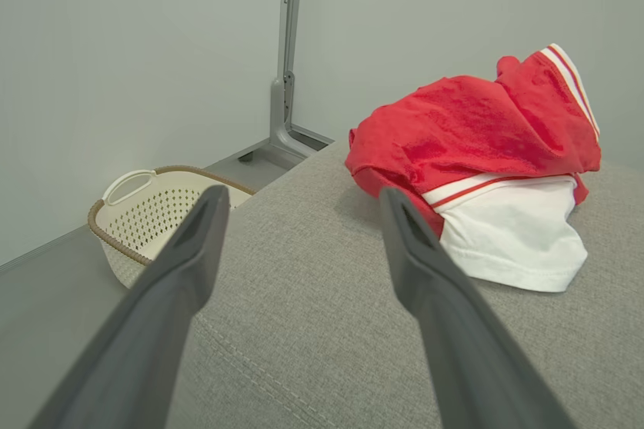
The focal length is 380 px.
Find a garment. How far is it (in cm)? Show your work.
Position in the image: (485, 145)
Edge pixels: (448, 78), (523, 287)
Span in the image = √((523 - 448)² + (287 - 78)²) = 222 px
Real span ≈ 17.4 cm
Depth = focal length × real span / span in the image = 380 × 17.4 / 222 = 29.8 cm
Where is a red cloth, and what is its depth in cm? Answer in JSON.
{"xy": [509, 126], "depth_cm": 29.1}
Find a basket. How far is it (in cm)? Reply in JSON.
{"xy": [133, 222], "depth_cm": 70.4}
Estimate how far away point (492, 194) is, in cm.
28.3
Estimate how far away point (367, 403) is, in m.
0.21
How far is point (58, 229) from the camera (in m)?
0.63
